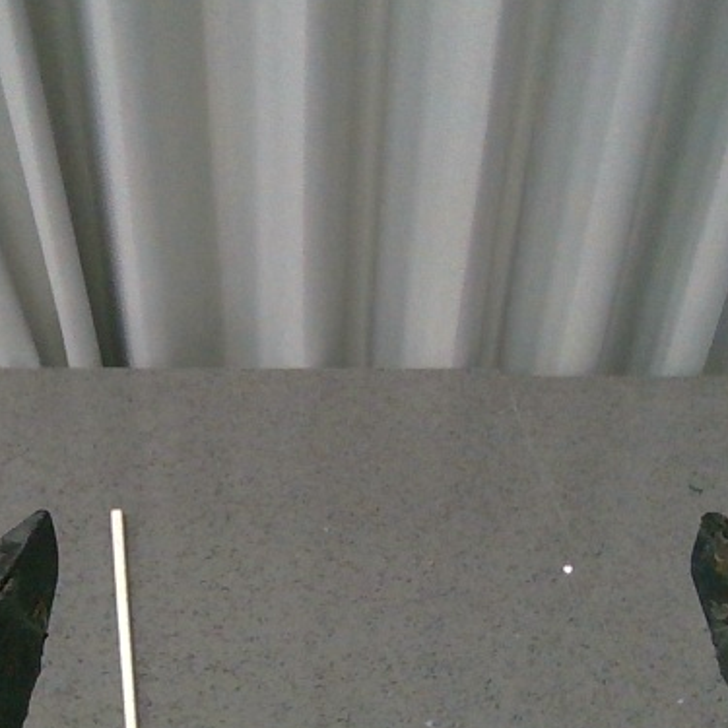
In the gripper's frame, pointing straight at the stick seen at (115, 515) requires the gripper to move down.
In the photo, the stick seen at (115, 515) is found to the left of the gripper.
